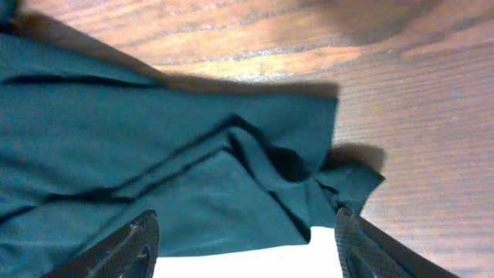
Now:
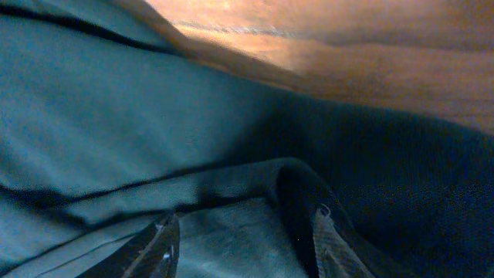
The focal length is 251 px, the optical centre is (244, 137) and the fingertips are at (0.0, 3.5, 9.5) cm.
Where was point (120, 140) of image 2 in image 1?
[139, 142]
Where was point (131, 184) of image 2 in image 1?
[153, 166]
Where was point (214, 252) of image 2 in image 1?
[206, 183]
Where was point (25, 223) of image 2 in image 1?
[85, 213]
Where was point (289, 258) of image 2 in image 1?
[244, 173]
